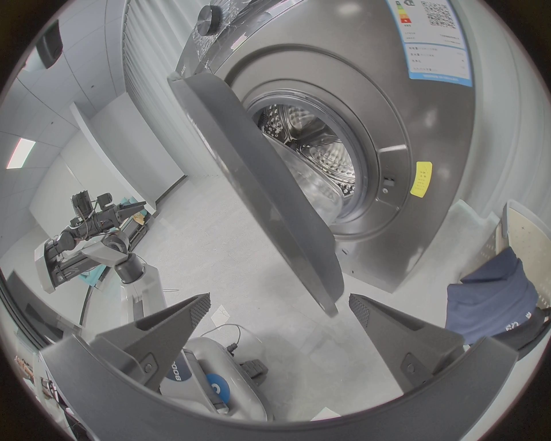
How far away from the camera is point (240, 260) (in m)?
0.845

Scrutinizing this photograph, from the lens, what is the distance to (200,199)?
1.853 meters

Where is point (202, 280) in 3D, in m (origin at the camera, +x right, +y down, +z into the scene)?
(-0.467, 0.382, 0.856)

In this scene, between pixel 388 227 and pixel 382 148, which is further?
pixel 388 227

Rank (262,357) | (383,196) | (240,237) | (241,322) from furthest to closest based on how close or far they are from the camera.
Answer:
(240,237)
(241,322)
(262,357)
(383,196)

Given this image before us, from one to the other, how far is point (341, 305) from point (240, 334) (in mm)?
441

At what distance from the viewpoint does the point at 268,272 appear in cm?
71.5

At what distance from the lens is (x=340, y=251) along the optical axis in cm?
42.7

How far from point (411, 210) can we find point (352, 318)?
44.6cm

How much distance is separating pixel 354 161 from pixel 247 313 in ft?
2.284

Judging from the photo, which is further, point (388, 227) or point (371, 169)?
point (388, 227)

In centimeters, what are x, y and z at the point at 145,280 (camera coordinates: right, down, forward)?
(-38.6, 17.9, 33.4)

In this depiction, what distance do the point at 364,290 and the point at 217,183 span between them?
6.695 feet

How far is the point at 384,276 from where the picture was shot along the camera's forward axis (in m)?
0.358

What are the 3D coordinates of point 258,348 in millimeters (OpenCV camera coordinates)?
(-68, 509, 476)

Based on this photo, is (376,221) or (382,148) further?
(376,221)

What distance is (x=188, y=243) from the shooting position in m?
1.223

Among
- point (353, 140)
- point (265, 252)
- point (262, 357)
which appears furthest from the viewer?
point (265, 252)

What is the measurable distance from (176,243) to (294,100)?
62.33 inches

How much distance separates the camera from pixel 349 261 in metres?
0.430

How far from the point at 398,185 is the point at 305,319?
0.540m

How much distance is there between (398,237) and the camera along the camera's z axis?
0.769 feet

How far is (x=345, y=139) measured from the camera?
185 mm
